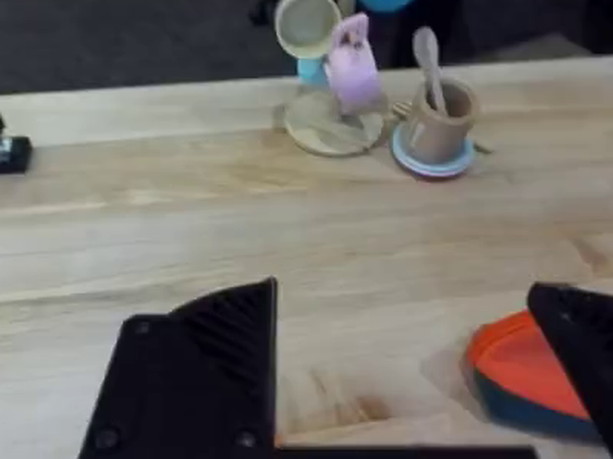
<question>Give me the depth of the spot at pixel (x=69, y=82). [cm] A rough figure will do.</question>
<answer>206cm.</answer>
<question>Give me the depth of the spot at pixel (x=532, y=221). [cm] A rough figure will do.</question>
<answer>52cm.</answer>
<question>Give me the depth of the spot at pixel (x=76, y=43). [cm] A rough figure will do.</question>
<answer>223cm.</answer>
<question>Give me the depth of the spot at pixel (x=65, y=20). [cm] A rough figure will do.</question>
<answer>233cm.</answer>
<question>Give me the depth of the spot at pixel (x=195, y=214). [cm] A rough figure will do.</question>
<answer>50cm.</answer>
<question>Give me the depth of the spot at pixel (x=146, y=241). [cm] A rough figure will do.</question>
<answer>47cm.</answer>
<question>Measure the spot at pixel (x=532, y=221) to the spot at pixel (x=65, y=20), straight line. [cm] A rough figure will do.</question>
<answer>roughly 235cm</answer>
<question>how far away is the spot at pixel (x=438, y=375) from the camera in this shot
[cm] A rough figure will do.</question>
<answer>42cm from the camera.</answer>
